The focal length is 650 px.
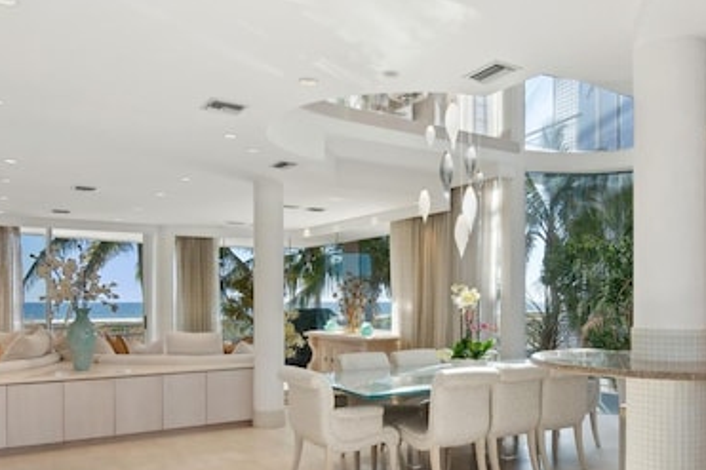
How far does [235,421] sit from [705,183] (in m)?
5.62

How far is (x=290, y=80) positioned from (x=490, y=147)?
390 cm

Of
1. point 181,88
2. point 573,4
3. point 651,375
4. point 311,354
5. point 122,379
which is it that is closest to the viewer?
point 651,375

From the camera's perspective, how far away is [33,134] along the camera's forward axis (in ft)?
17.8

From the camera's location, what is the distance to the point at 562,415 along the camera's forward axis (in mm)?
4705

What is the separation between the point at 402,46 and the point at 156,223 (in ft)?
30.8

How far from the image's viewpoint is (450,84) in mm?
3926

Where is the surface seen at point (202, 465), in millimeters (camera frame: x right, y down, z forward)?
(-1228, 1912, 5419)

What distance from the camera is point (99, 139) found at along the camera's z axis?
5.59 m

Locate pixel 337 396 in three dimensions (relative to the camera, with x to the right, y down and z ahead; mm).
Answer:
(-112, 1282, 5095)

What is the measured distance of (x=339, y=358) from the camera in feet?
18.9

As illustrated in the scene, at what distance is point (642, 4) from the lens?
2.72m

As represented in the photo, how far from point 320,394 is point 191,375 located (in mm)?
3043

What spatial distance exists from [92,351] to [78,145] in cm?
219

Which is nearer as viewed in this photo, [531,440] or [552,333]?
[531,440]

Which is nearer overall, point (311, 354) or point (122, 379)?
point (122, 379)

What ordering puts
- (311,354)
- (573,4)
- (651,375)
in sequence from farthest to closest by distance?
(311,354) > (573,4) > (651,375)

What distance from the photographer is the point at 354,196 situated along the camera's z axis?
877 centimetres

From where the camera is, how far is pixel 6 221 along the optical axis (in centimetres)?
1106

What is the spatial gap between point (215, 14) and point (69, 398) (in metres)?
4.63

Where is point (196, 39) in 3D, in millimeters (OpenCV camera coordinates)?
(-741, -942, 3432)

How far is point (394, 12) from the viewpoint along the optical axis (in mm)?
3019
